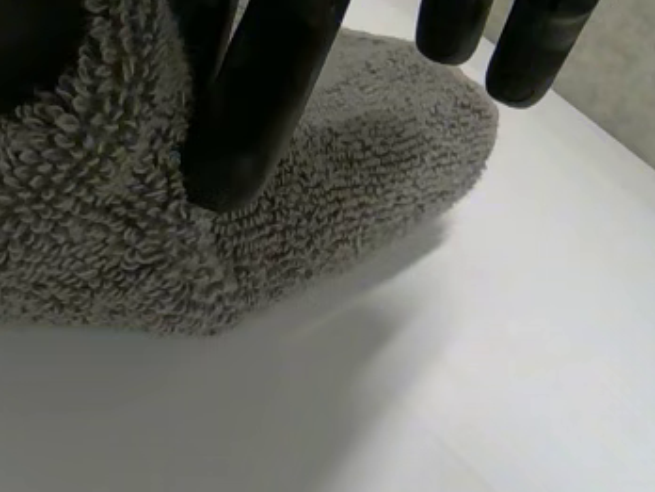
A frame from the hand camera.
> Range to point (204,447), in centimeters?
approx. 20.6 cm
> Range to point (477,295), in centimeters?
approx. 32.3 cm
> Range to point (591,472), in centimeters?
approx. 27.8 cm
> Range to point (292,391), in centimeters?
approx. 23.6 cm
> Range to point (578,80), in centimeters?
approx. 67.0 cm
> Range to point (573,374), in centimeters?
approx. 31.4 cm
